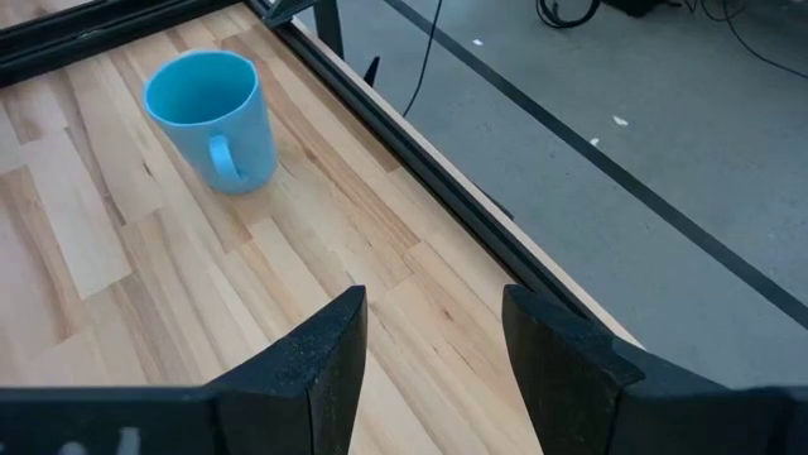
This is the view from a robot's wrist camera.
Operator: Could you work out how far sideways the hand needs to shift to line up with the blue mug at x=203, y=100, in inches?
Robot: To be in line with the blue mug at x=203, y=100, the fingertips should slide 7.6 inches to the left.
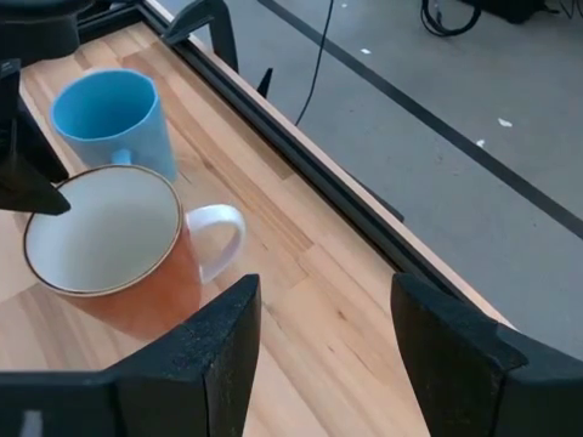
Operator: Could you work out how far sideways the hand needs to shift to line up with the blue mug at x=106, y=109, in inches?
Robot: To be in line with the blue mug at x=106, y=109, the fingertips should slide 7.6 inches to the left.
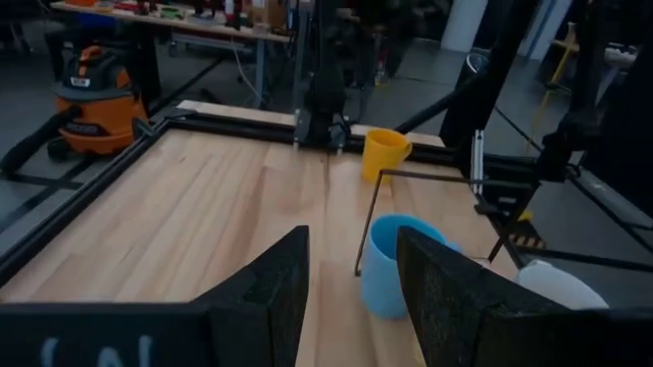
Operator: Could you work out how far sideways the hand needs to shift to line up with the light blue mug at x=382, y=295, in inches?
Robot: To be in line with the light blue mug at x=382, y=295, the fingertips should slide 2.0 inches to the right.
